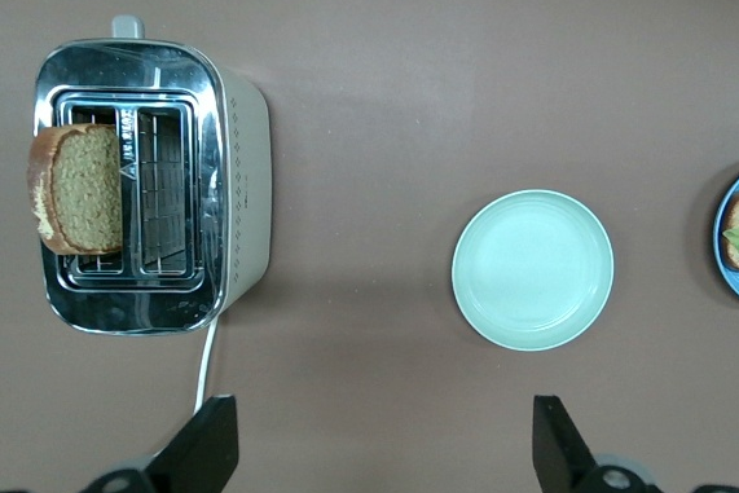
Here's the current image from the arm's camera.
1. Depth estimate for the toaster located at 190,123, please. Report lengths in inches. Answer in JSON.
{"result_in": 16.1}
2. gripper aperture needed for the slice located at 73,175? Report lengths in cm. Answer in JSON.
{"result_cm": 7.3}
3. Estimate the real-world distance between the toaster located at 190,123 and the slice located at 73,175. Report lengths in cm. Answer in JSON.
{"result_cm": 9.5}
